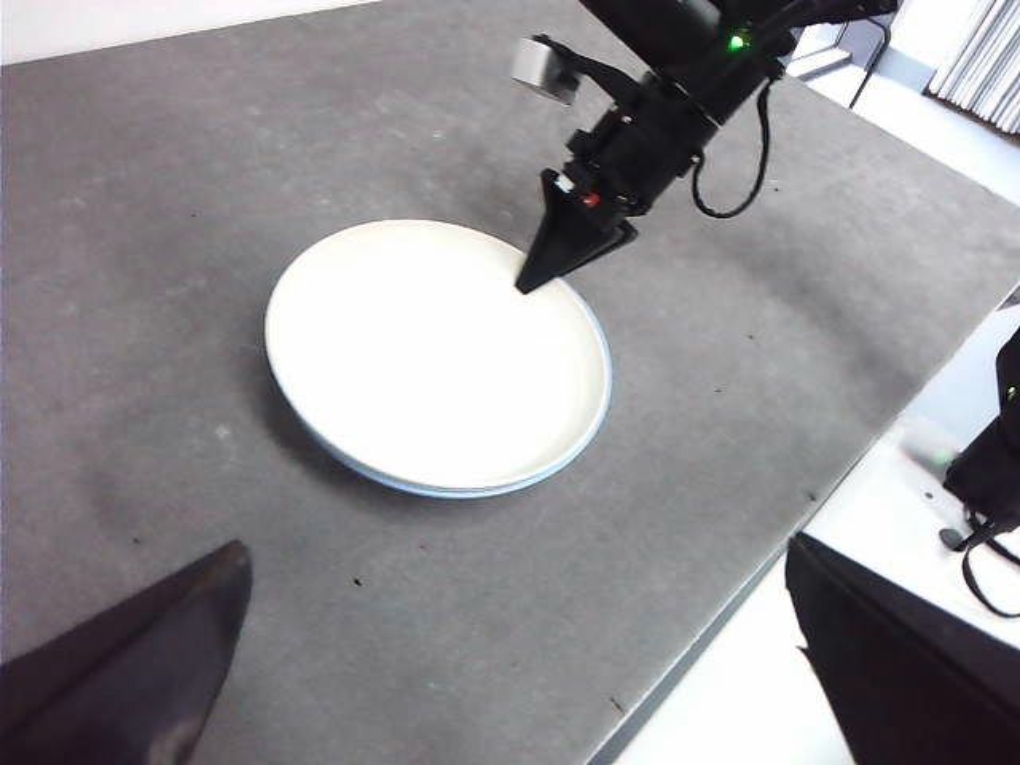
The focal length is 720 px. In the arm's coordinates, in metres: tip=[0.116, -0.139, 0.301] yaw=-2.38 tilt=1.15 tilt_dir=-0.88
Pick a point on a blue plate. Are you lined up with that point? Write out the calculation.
Blue plate: at (588, 431)
Where the gripper would land if lowered straight down: below the image
Offset right in the image: about 0.079 m
Offset up in the image: about 0.240 m
Image right, in the arm's axes = (cos(yaw), sin(yaw)) = (cos(-2.38), sin(-2.38)) = (-0.724, -0.690)
Image up, in the arm's axes = (-sin(yaw), cos(yaw)) = (0.690, -0.724)
Move = offset right * image right + offset up * image up = 0.079 * (-0.724, -0.690) + 0.240 * (0.690, -0.724) = (0.108, -0.228) m
New position = tip + move = (0.116, -0.139) + (0.108, -0.228) = (0.224, -0.367) m
Distance to move = sqrt(0.108^2 + (-0.228)^2) = 0.252 m
Lined up (within 0.02 m)? 0.252 >= 0.02, so no
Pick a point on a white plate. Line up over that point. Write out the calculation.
White plate: at (429, 353)
Where the gripper would land if lowered straight down: below the image
Offset right in the image: about -0.028 m
Offset up in the image: about 0.297 m
Image right, in the arm's axes = (cos(yaw), sin(yaw)) = (cos(-2.38), sin(-2.38)) = (-0.724, -0.690)
Image up, in the arm's axes = (-sin(yaw), cos(yaw)) = (0.690, -0.724)
Move = offset right * image right + offset up * image up = -0.028 * (-0.724, -0.690) + 0.297 * (0.690, -0.724) = (0.225, -0.196) m
New position = tip + move = (0.116, -0.139) + (0.225, -0.196) = (0.341, -0.335) m
Distance to move = sqrt(0.225^2 + (-0.196)^2) = 0.298 m
Already lined up (within 0.02 m)? 0.298 >= 0.02, so no
